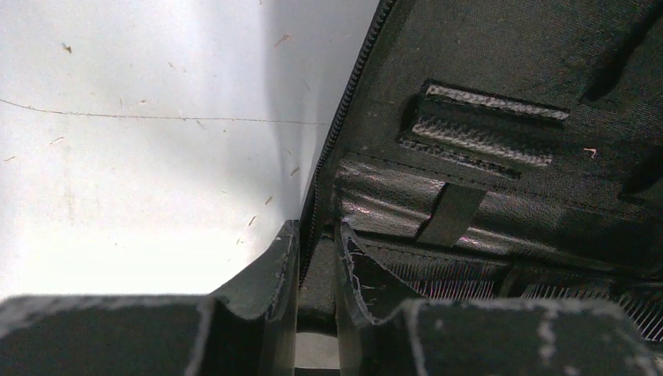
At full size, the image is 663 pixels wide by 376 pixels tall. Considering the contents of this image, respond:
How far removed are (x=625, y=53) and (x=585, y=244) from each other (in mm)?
85

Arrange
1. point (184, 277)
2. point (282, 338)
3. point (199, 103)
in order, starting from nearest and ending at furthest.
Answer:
1. point (282, 338)
2. point (199, 103)
3. point (184, 277)

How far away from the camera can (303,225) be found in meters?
0.148

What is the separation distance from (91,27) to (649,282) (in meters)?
0.265

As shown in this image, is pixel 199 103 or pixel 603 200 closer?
pixel 199 103

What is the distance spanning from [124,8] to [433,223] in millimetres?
135

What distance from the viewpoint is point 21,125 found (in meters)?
0.122

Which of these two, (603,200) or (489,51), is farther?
(603,200)

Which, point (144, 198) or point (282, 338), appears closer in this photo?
point (282, 338)

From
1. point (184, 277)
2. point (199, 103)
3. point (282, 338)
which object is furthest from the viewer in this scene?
point (184, 277)

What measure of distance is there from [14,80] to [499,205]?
18.0cm

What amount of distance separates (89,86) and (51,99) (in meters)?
0.013

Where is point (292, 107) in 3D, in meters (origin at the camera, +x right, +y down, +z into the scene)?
(-0.014, -0.029, 0.136)

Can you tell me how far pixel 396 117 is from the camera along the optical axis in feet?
0.452

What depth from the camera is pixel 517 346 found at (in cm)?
3.1

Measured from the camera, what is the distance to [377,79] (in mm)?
133

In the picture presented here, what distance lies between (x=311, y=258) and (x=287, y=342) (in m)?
0.078

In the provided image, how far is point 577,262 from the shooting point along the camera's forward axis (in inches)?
7.11

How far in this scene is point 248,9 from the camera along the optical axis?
121 millimetres

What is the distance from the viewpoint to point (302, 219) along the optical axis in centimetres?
14.8

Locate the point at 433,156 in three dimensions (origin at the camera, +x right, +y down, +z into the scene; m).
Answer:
(0.039, -0.012, 0.145)

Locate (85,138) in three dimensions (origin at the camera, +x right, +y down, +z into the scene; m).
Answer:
(-0.084, -0.017, 0.127)

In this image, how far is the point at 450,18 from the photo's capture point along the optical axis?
127 mm
